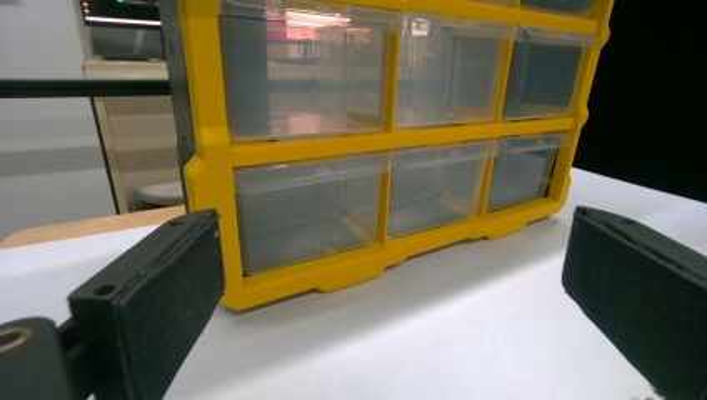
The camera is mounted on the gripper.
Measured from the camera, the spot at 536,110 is 36.1 centimeters away.
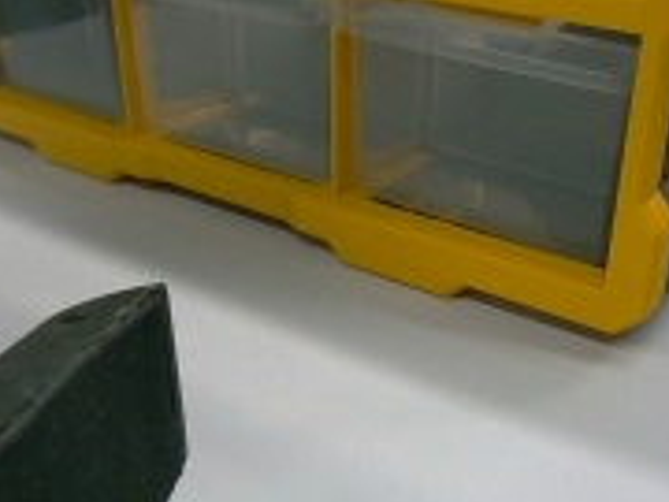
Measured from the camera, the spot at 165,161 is 38.6 centimeters away.
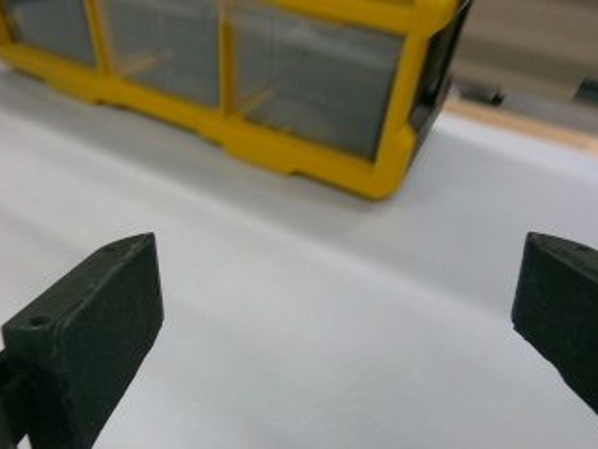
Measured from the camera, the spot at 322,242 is 24.3 centimeters away.
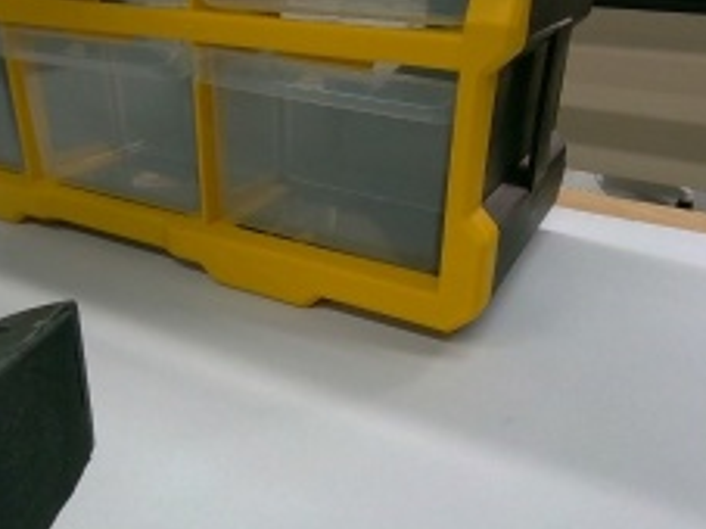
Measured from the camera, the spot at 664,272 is 34.2 centimeters away.
